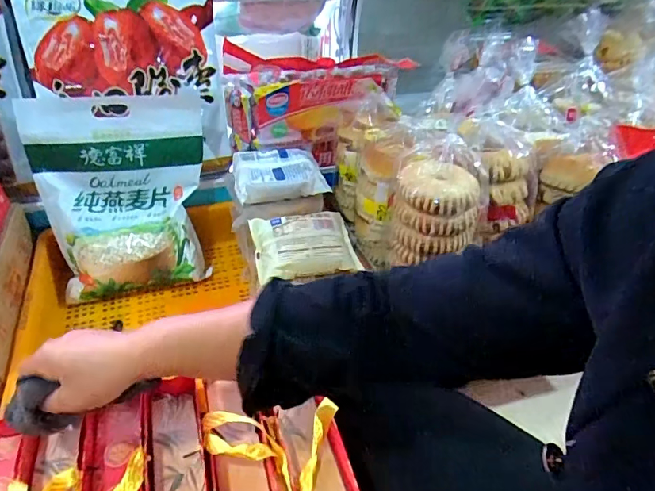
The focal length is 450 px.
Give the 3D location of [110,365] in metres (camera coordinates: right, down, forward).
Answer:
(-0.182, 0.101, 0.369)

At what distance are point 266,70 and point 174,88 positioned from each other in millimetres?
164

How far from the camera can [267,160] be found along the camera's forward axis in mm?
806

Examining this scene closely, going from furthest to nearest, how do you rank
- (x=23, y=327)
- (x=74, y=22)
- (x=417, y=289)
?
(x=74, y=22)
(x=23, y=327)
(x=417, y=289)

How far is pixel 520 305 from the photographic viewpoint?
0.318m

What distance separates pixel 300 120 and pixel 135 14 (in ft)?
1.050

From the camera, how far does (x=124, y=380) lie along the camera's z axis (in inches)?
14.74

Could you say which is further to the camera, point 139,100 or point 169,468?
point 139,100

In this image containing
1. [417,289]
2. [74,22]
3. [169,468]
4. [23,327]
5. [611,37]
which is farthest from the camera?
[611,37]

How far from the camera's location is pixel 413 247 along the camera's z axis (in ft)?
2.099

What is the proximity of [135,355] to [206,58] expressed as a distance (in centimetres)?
59.3

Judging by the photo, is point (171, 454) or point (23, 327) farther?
point (23, 327)

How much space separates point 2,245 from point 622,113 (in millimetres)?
1020

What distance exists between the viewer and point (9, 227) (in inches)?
27.54

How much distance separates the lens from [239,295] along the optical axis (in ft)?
2.641

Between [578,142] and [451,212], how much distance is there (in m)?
0.227

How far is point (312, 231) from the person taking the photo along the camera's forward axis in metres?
0.715

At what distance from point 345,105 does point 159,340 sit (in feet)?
1.868

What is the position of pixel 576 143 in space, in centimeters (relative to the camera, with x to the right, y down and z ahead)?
(35.3, -14.5, 66.4)

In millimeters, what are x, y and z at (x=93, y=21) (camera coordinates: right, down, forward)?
(-382, -367, 716)

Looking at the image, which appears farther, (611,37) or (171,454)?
(611,37)

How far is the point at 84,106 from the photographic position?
28.37 inches

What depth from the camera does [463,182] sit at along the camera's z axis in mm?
600
